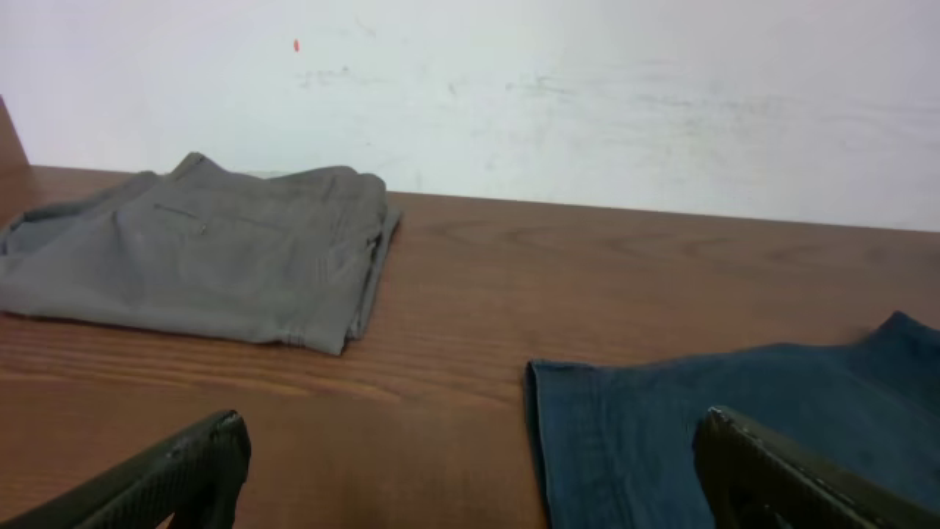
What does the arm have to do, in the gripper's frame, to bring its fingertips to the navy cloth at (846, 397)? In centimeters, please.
right by 27.5 centimetres / down by 16.7 centimetres / forward by 19.9 centimetres
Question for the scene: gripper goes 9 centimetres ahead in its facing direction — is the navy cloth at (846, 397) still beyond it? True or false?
true
